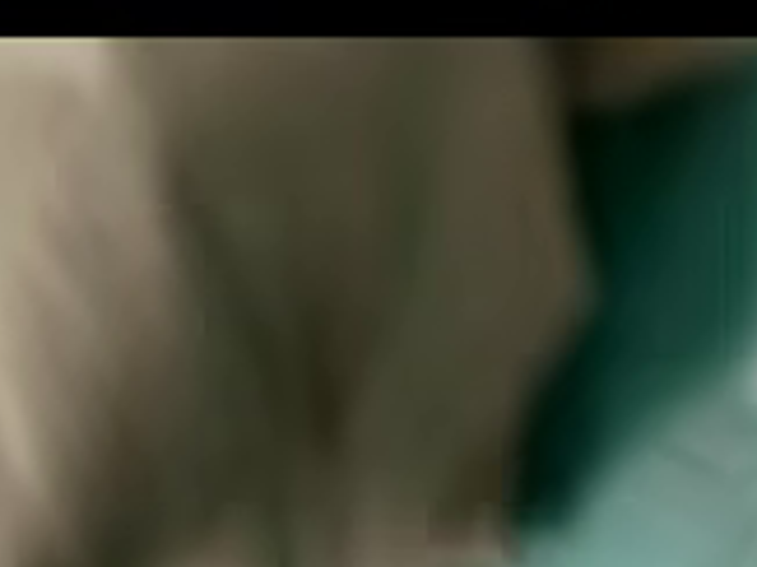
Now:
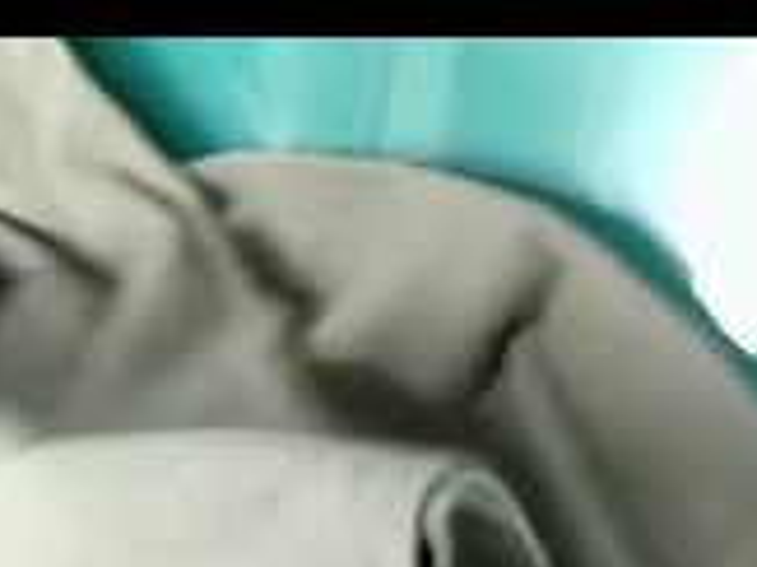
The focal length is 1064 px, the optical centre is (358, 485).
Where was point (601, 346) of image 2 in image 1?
out of view
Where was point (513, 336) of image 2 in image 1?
out of view
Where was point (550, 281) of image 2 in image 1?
out of view
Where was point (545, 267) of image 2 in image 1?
out of view
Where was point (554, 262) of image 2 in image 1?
out of view
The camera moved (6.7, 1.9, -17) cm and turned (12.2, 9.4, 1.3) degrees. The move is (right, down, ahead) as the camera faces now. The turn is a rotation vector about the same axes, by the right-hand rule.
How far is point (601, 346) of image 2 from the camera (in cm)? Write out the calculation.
Same point in image 1: out of view, so can't triangulate
Depth ≈ 22.4 cm
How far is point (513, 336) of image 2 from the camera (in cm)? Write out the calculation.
Same point in image 1: out of view, so can't triangulate
Depth ≈ 22.9 cm
